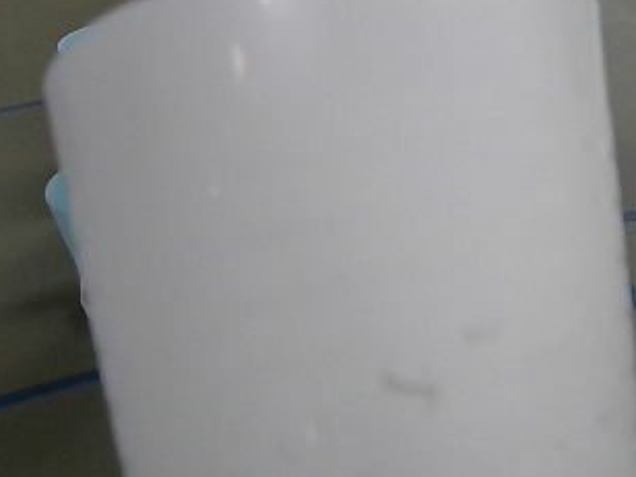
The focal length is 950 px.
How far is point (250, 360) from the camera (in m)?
0.126
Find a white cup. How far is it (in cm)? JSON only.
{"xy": [339, 166], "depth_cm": 12.3}
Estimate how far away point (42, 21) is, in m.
1.053
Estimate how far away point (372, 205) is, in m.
0.124
